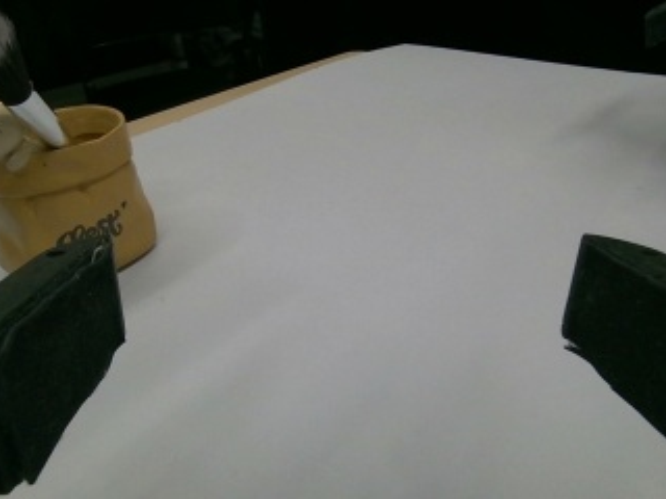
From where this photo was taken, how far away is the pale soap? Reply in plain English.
I'd need a view that shows the pale soap, and this one doesn't.
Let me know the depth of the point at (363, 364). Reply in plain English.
Roughly 190mm from the viewpoint.
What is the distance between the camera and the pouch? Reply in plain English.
About 211mm.
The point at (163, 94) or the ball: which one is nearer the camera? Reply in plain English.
I don't see the ball anywhere in the frame.
